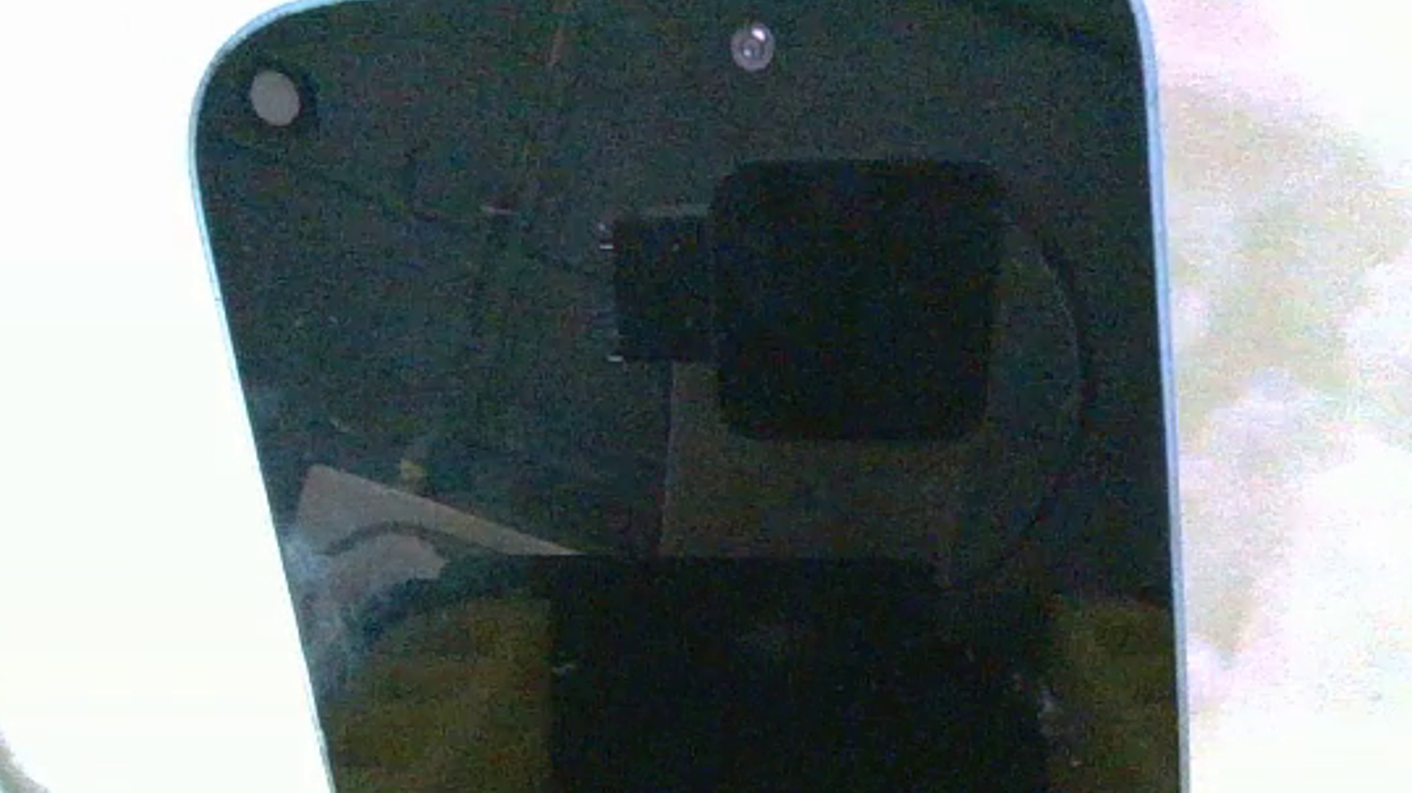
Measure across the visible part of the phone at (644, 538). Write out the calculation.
True span ≈ 7.0 cm
Edge pixels: (288, 557), (1172, 512)
Apparent span = √((1172 - 288)² + (557 - 512)²) = 885 px
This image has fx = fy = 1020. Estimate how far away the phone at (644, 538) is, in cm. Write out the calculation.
Depth = focal length × true span / apparent span = 1020 × 7.0 / 885 = 8.1 cm
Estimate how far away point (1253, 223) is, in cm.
10.9
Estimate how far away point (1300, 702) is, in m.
0.116
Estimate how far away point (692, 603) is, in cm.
8.2
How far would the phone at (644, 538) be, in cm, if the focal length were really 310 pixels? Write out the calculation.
Depth = focal length × true span / apparent span = 310 × 7.0 / 885 = 2.5 cm
